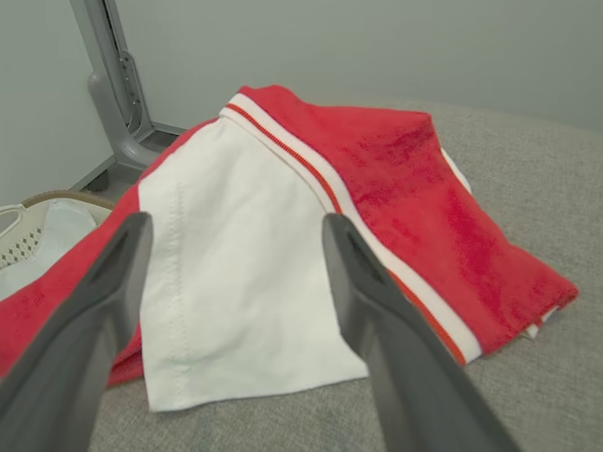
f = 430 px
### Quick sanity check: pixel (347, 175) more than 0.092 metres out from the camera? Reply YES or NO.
YES

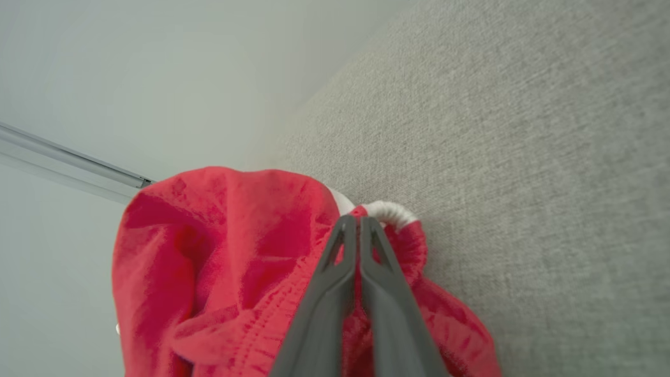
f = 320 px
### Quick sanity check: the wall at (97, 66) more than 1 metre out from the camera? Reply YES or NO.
NO

